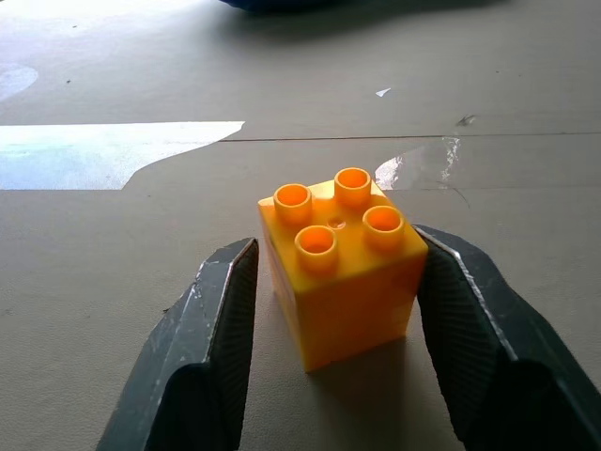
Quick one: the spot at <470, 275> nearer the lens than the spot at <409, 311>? Yes.
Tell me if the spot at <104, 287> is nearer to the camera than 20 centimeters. Yes.
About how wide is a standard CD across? About 12 cm
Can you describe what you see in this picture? A yellow-orange studded toy brick sits between two dark gripper fingers above a grey surface, with pieces of shiny tape on the surface and part of a blue object at the top edge.
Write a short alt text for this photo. Toy building brick between dark gripper jaws over a grey surface.
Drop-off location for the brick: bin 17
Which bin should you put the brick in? Bin 17
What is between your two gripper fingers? A yellow-orange studded brick
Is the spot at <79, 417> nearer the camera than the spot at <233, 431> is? No.
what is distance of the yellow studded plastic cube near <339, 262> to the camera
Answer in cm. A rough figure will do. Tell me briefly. The camera sees the yellow studded plastic cube near <339, 262> at a depth of 8 centimeters.
